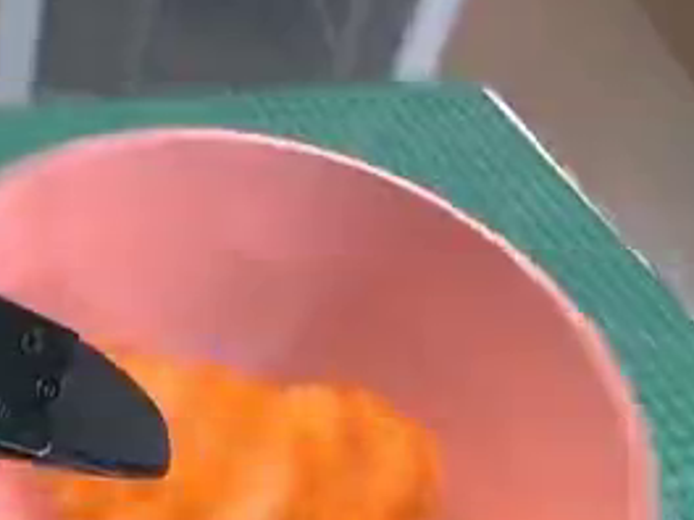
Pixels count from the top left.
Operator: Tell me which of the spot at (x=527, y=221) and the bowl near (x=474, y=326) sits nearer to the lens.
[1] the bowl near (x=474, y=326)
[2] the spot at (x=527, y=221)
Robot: 1
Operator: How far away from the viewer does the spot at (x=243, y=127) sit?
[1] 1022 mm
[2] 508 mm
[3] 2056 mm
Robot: 2
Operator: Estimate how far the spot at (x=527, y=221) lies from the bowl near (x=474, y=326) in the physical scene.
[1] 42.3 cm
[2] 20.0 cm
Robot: 2
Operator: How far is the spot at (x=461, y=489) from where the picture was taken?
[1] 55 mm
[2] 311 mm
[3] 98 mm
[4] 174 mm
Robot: 2
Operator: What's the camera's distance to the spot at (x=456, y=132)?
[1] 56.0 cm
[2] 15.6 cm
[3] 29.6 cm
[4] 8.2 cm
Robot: 1
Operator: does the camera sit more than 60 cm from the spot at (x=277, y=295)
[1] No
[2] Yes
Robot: 1
